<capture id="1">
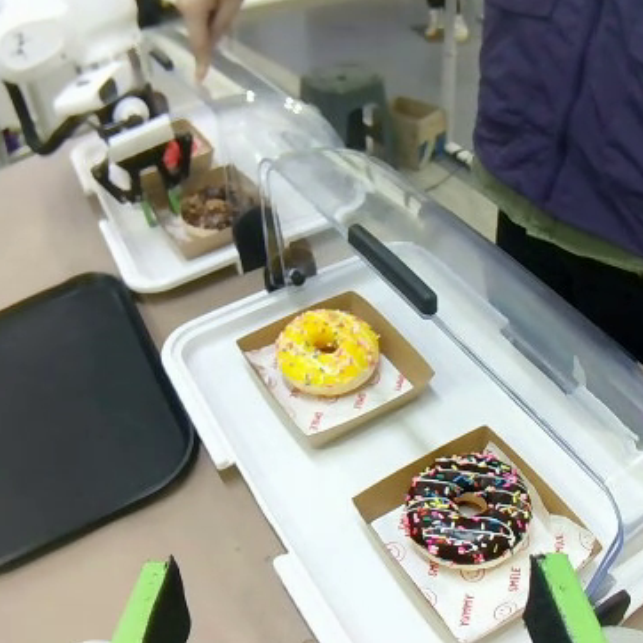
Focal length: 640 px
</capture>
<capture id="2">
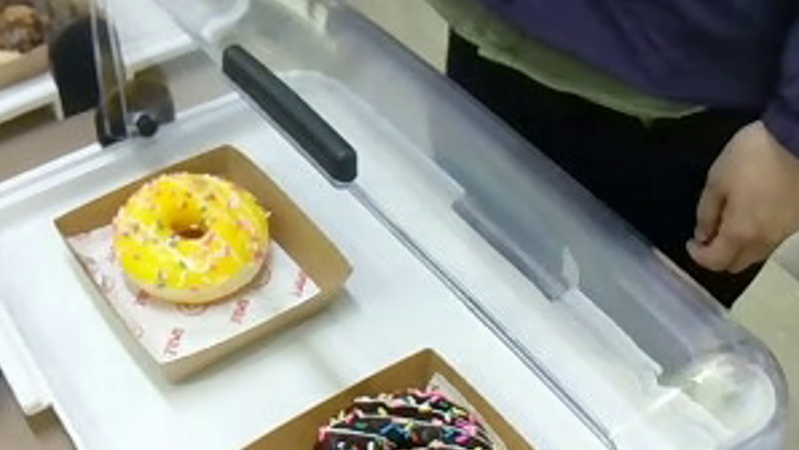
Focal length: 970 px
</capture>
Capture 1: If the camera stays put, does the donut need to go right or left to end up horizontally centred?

Left.

